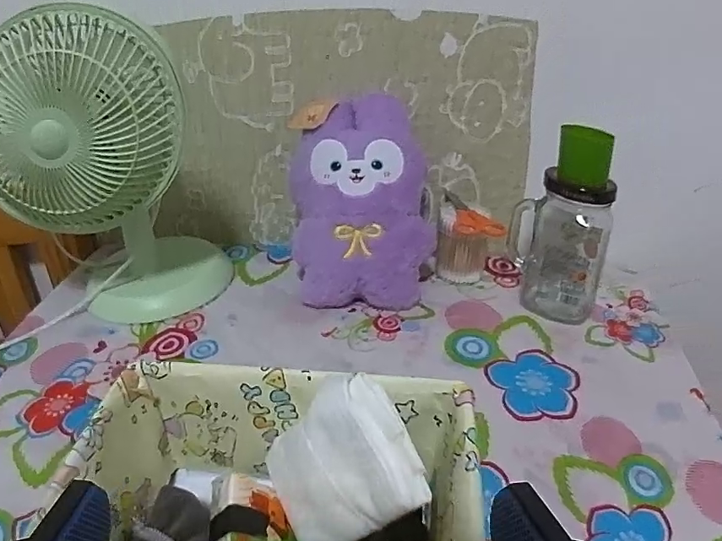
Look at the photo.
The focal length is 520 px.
If someone viewed this photo upside down, would the gray sock located at (169,528) look higher than the green fan to them?
[1] no
[2] yes
Answer: [2] yes
Printing this photo line by line beginning at the top, would the green fan start printing earlier than the gray sock located at (169,528)?
[1] no
[2] yes
Answer: [2] yes
If an ultrasonic sensor beside the lens pinged both, which echo would return last: the gray sock located at (169,528) or the purple plush bunny?
[1] the purple plush bunny
[2] the gray sock
Answer: [1] the purple plush bunny
Pulled directly away from the camera, would the purple plush bunny lead the way ahead of the gray sock located at (169,528)?
[1] no
[2] yes
Answer: [2] yes
To crop away whatever lies beyond the green fan, on the side opposite the purple plush bunny, which edge of the image would you trim, right or left?
[1] left
[2] right
Answer: [1] left
Starting a slow upward pan at the bottom of the picture, which would a viewer see before the other: the white cloth roll or the purple plush bunny?
[1] the white cloth roll
[2] the purple plush bunny
Answer: [1] the white cloth roll
